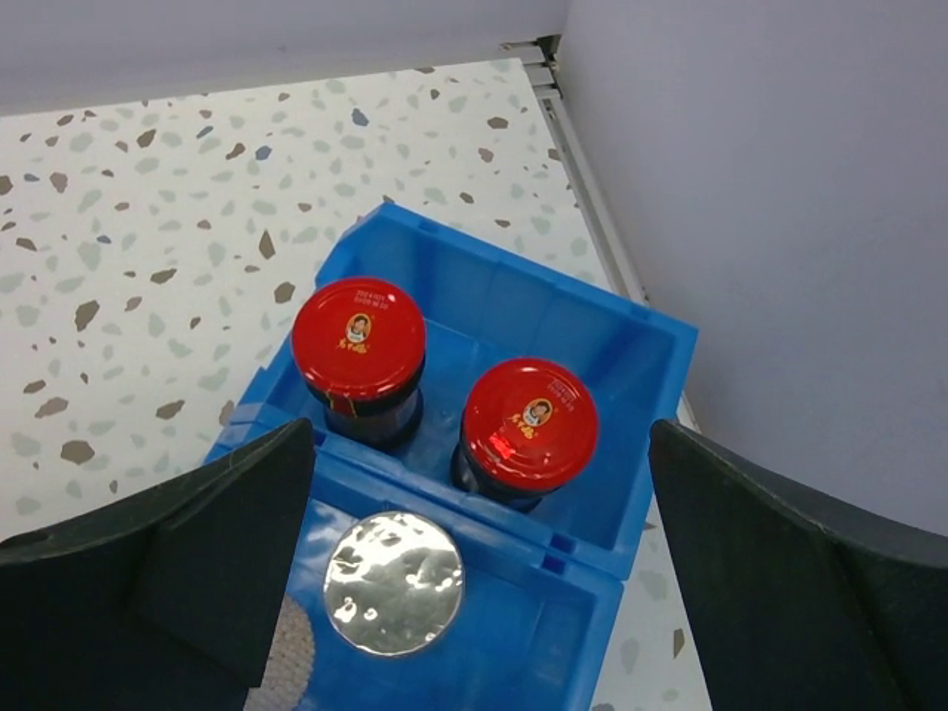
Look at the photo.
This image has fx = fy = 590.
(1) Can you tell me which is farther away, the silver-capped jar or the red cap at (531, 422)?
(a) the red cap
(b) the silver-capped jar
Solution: (a) the red cap
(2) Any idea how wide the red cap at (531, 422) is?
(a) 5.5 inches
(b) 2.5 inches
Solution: (b) 2.5 inches
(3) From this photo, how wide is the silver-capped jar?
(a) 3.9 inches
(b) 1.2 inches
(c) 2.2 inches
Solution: (c) 2.2 inches
